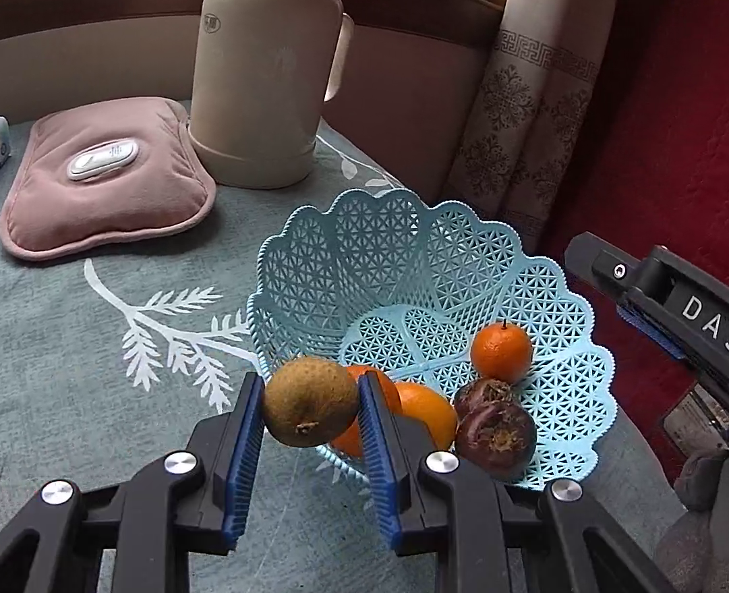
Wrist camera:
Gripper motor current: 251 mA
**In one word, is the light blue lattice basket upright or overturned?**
Upright.

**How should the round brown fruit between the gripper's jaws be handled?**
Grip gently to avoid bruising.

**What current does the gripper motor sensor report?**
The gripper motor current is 251 mA.

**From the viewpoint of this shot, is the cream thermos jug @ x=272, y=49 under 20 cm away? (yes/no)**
no

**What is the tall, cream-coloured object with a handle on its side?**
It is a jug.

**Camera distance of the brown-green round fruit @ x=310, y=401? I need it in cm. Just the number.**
10.6

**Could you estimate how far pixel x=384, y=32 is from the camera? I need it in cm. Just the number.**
61.6

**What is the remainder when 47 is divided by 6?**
The remainder is 5.

